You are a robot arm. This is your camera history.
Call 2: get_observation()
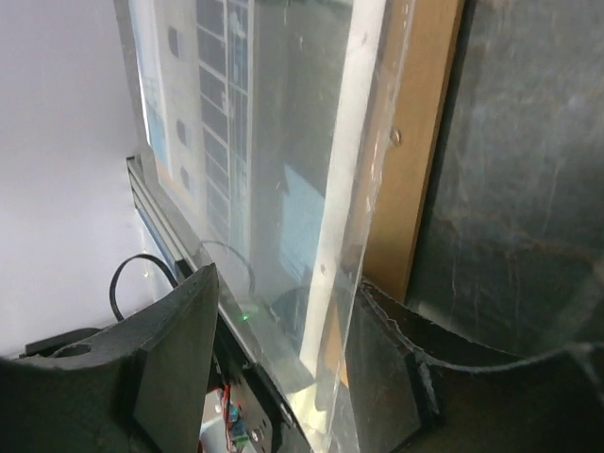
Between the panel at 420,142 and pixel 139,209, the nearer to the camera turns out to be the panel at 420,142.
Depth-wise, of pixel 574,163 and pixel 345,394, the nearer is pixel 574,163.
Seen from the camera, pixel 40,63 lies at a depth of 439 mm.
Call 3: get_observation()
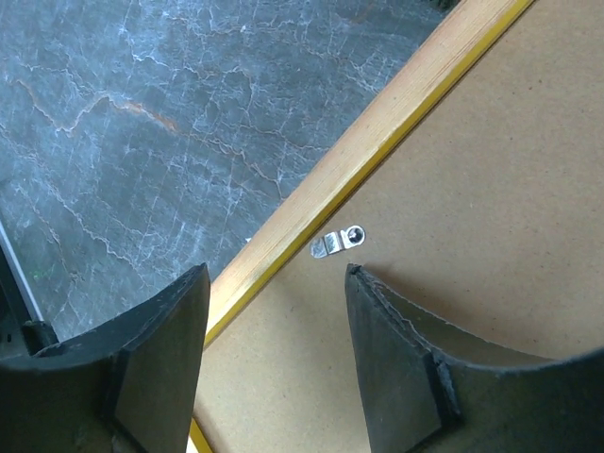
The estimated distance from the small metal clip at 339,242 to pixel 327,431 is 74 mm.
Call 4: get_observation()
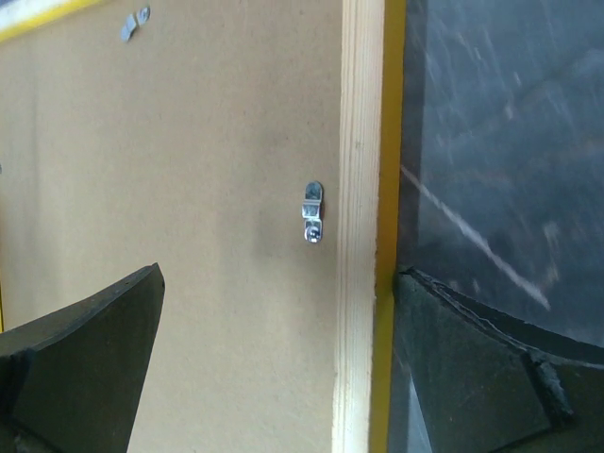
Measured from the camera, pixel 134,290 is 118 mm away.
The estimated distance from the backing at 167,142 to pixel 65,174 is 101 mm.
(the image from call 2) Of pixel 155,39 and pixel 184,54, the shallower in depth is pixel 184,54.
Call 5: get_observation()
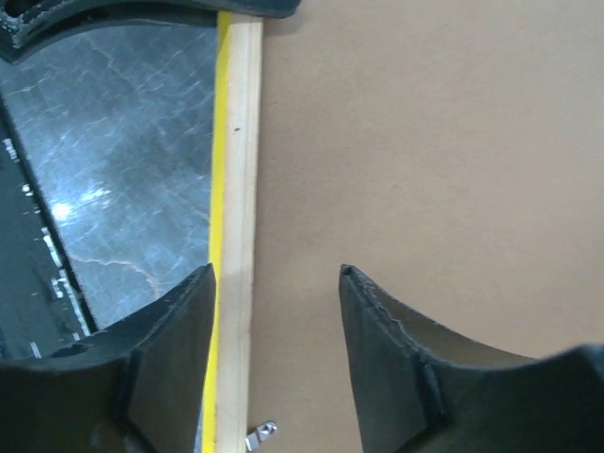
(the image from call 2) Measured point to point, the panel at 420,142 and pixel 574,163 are 38 mm apart.
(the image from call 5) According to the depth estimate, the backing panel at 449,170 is 279 mm from the camera.
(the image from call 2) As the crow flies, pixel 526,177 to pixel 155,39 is 279 mm.
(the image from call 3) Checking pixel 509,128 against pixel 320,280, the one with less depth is pixel 509,128.
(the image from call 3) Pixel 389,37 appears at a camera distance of 166 mm.
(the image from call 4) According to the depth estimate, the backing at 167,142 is 210 mm from the camera.
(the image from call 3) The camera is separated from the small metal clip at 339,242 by 159 mm.
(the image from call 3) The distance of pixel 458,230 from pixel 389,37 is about 84 mm.
